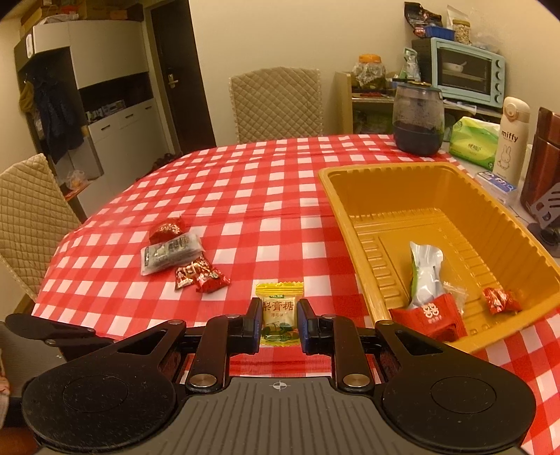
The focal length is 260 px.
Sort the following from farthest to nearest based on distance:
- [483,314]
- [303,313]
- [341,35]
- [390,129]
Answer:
[390,129], [341,35], [483,314], [303,313]

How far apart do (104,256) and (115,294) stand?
0.11 metres

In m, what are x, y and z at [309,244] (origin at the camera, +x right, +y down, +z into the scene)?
(0.037, 0.003, 0.314)

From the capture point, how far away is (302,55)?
3.622 ft

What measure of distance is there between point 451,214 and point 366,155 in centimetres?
25.3

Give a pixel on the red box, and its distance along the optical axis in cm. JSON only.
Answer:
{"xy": [429, 315], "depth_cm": 17.1}

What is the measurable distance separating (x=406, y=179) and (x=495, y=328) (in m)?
0.25

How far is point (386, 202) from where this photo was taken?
0.34 m

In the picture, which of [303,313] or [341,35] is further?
[341,35]

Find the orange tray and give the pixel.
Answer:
(350, 207)

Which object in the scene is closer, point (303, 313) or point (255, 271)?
point (303, 313)

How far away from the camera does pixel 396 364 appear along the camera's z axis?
6.4 centimetres

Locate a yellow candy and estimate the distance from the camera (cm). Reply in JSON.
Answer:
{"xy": [279, 317], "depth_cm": 13.3}

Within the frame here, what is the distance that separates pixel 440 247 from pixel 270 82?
1089mm

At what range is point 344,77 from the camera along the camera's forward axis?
912mm

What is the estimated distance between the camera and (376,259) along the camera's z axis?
28.0cm

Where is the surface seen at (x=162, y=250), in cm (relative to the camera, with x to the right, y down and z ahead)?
(-14.8, 1.1, 30.9)

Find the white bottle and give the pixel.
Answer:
[513, 140]

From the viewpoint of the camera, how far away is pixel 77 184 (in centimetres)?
172.0

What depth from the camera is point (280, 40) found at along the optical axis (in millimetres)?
1062

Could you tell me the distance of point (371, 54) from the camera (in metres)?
1.04
